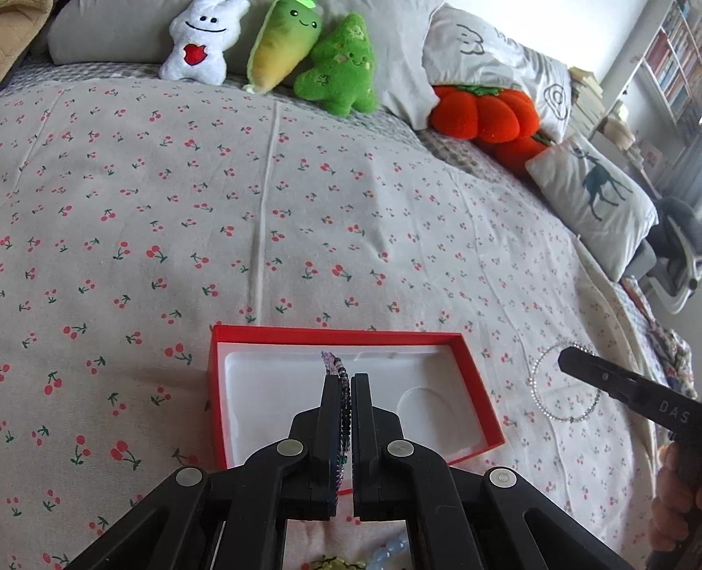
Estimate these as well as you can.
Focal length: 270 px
Q1. Q: distance between the red box at pixel x=333, y=337 and the point at x=318, y=440?
A1. They're about 11.4 cm apart.

Q2. Okay, how far behind the point at x=318, y=440 does the point at x=247, y=448 sit?
A2. The point at x=247, y=448 is 6.5 cm farther back.

Q3. Which has the lower depth value, the point at x=478, y=196 or the red box at pixel x=333, y=337?
A3. Should be the red box at pixel x=333, y=337.

Q4. If I'm looking through this camera, how far away is the point at x=122, y=231?
A4. It's roughly 21.5 cm from the lens.

